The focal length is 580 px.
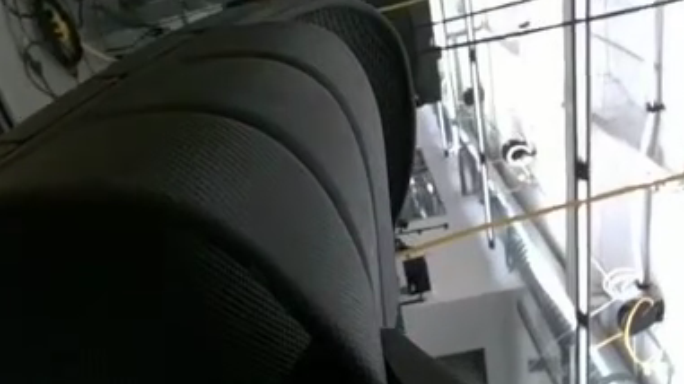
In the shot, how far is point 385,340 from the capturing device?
0.313ft

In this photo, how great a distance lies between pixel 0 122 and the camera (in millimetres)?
373

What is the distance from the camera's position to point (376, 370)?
0.269 feet

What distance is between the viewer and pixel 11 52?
1918mm

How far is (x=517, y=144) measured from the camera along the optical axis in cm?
419.6

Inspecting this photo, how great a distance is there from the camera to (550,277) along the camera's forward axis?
4549 mm

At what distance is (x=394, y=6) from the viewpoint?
2.972 meters

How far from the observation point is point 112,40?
2616 mm
